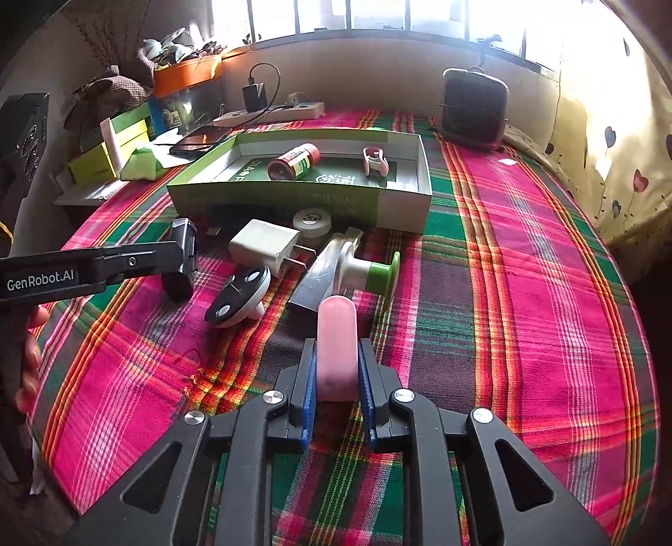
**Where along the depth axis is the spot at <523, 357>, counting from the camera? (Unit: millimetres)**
About 116 mm from the camera.

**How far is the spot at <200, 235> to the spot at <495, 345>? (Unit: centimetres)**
Approximately 23.6 cm.

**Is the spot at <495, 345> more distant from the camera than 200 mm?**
no

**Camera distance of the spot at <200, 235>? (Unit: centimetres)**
Somewhere near 20.3 cm.

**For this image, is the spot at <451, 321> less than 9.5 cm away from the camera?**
no

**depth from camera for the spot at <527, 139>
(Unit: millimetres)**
Approximately 382 mm.

